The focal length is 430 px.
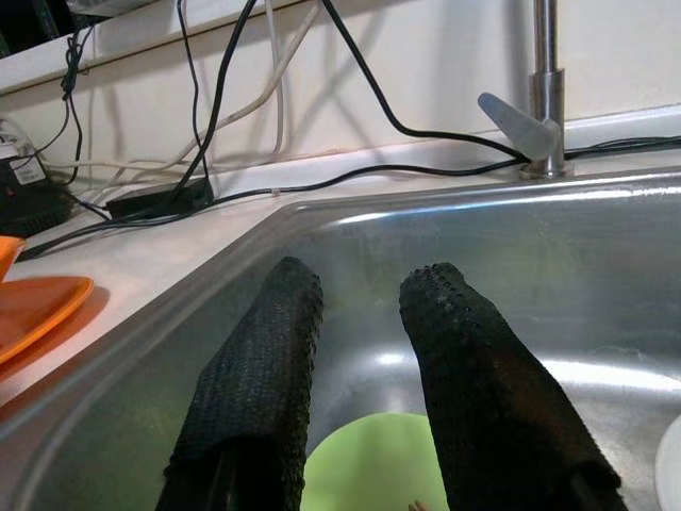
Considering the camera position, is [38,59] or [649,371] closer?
[649,371]

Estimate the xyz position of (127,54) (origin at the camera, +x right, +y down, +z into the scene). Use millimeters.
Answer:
(-269, -244, 533)

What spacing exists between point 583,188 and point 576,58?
131mm

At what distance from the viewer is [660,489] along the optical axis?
0.817ft

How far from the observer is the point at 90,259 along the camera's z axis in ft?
1.445

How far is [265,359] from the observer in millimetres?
65

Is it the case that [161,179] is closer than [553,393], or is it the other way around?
[553,393]

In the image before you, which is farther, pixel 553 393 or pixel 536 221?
pixel 536 221

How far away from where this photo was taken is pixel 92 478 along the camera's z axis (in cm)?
20.0

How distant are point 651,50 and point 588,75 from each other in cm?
4.7

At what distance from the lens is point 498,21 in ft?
1.279

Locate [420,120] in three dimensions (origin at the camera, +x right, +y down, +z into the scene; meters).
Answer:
(0.084, -0.136, 0.452)

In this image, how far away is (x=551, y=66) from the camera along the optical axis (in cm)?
33.8

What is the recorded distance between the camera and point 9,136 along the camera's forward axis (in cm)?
63.9

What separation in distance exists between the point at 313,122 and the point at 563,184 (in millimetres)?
278

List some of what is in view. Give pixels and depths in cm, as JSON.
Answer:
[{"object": "plate", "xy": [366, 464], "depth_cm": 33.3}, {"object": "faucet", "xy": [538, 100], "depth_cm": 35.1}]

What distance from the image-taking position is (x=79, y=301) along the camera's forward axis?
301mm

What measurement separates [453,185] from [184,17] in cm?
34.2
